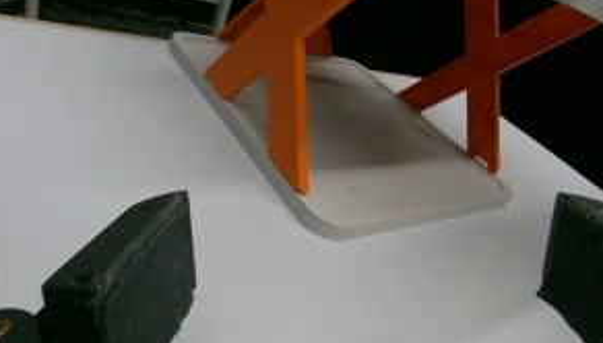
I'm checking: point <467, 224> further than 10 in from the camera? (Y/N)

Y.

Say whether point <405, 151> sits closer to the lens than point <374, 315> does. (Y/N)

N.

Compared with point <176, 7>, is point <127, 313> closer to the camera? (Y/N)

Y.

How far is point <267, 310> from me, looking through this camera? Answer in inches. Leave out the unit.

8.2

